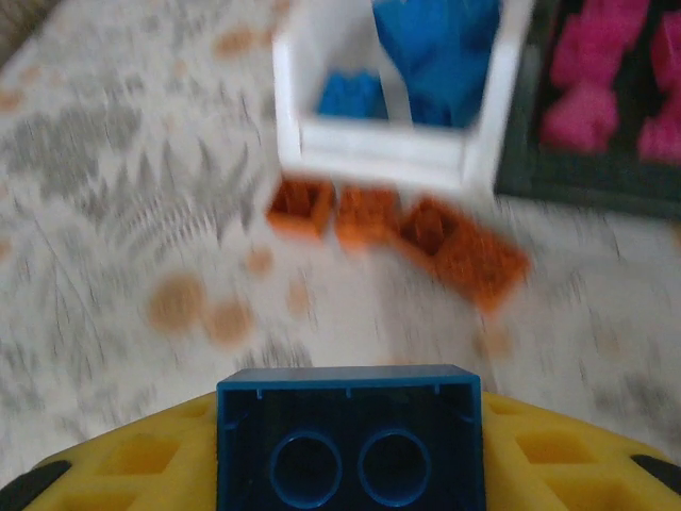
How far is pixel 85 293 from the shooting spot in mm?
274

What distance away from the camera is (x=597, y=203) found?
18.4 cm

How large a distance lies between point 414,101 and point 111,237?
0.739ft

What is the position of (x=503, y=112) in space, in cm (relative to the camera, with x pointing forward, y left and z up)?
(18.3, -7.1, 6.3)

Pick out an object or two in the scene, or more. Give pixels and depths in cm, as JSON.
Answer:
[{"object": "black tray", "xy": [596, 185], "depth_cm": 18.1}, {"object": "table", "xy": [128, 213], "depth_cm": 29.7}, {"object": "blue brick", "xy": [348, 421], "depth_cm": 8.1}, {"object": "white tray", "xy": [383, 149], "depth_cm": 21.7}]

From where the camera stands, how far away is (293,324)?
0.746 feet

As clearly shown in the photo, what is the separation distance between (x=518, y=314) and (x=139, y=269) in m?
0.231

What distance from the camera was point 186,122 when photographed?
0.326m

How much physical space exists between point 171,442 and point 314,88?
0.217m

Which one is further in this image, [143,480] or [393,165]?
[393,165]

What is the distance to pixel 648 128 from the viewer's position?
0.203m

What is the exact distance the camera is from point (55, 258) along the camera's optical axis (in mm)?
296

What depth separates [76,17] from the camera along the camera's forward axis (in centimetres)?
45.5

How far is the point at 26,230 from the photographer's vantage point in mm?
317

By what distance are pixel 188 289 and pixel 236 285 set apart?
0.032m

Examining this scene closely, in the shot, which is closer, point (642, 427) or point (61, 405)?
point (642, 427)

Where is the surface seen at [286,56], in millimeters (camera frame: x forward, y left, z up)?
(217, 30, 104)

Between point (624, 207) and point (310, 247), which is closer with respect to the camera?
point (624, 207)
